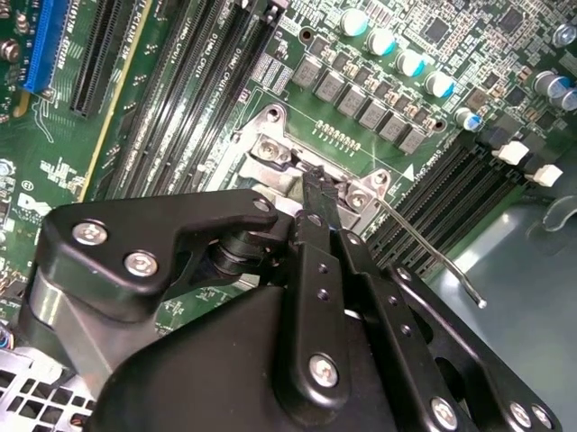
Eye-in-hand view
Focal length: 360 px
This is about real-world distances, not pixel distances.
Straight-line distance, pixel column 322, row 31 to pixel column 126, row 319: 116 mm.
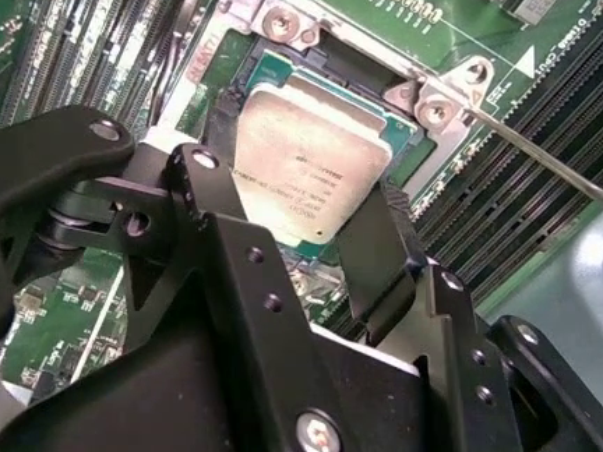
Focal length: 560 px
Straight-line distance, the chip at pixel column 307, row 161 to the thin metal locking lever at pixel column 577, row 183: 65 mm.
